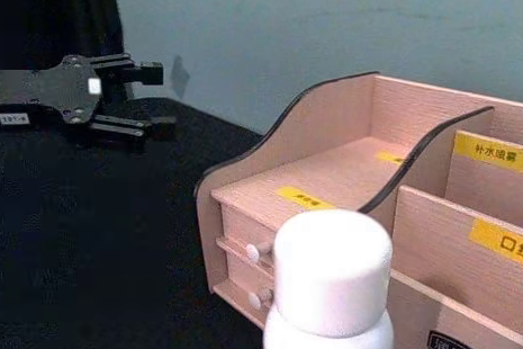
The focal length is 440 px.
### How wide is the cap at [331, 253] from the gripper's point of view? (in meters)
0.033

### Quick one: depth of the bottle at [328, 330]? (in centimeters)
13.0

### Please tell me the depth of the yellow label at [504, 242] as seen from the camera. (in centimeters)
22.2

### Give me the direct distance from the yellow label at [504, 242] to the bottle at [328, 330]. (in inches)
5.2

